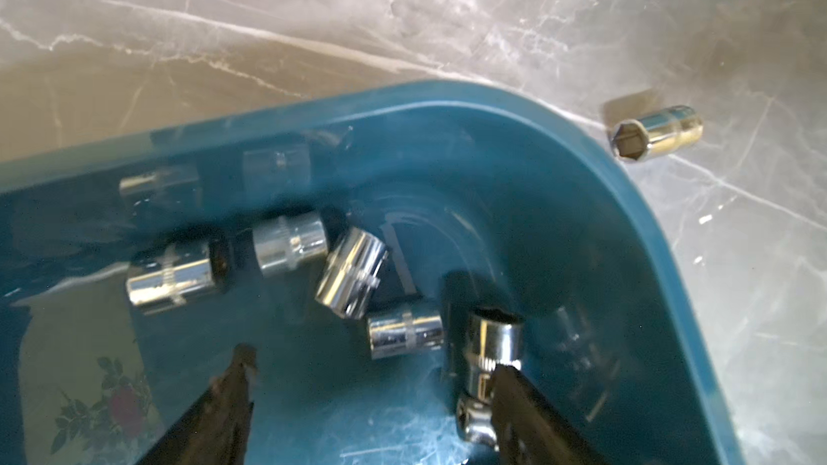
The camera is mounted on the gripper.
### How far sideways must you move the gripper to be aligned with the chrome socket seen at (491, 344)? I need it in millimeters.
41 mm to the right or so.

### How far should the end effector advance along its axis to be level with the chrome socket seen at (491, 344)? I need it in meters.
The chrome socket seen at (491, 344) is 0.015 m ahead.

